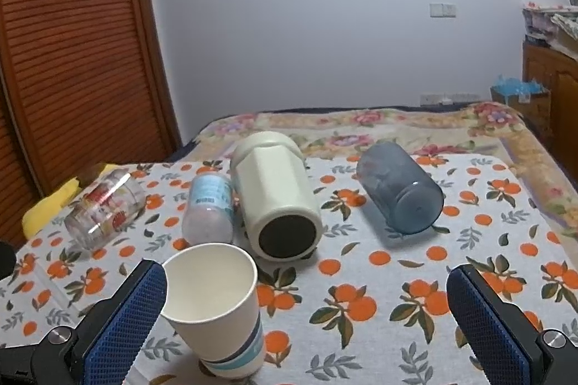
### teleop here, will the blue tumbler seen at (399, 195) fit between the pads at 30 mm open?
No.

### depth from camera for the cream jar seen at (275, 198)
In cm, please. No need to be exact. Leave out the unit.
30

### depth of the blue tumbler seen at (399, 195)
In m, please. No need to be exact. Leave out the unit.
0.32

